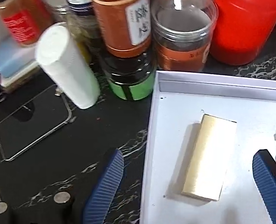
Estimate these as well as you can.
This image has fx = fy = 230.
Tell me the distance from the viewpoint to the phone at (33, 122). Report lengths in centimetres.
about 34 centimeters
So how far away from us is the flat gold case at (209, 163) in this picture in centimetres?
about 25 centimeters
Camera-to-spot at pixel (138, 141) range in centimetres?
about 32 centimeters
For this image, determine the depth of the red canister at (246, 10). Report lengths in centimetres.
about 22 centimeters
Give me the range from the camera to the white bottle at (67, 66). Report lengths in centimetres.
about 25 centimeters
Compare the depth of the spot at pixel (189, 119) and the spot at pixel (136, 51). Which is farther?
the spot at pixel (189, 119)
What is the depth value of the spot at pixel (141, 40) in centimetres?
about 25 centimeters
